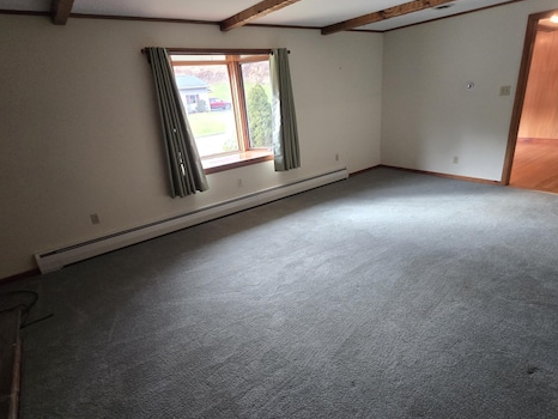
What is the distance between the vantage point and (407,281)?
7.78 feet

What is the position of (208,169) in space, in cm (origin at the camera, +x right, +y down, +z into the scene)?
(-85, -48, 389)

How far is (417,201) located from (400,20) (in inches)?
103

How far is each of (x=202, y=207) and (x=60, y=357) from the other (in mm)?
2214

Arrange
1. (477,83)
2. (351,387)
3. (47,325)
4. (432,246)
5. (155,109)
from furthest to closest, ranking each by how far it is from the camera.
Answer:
1. (477,83)
2. (155,109)
3. (432,246)
4. (47,325)
5. (351,387)

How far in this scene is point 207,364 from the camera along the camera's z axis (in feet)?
5.88

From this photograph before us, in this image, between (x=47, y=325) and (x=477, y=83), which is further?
(x=477, y=83)

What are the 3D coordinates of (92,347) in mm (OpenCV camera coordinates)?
(-1176, 878, 2012)

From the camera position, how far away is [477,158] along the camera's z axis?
4526mm

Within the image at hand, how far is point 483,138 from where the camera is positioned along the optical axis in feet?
14.4

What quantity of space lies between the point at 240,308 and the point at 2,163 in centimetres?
241

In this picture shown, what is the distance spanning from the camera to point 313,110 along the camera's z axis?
473cm

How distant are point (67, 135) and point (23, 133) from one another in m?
0.32

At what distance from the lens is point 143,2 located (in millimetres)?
2756

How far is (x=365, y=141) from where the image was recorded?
18.2 ft

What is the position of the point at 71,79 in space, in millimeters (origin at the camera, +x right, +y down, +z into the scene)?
(-1881, -1174, 2948)

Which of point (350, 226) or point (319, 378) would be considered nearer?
point (319, 378)

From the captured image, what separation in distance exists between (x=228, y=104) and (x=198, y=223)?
72.3 inches

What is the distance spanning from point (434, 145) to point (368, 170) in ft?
3.75

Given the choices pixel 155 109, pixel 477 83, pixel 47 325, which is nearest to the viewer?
pixel 47 325

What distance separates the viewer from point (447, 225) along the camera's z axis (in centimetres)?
327

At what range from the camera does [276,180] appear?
456cm
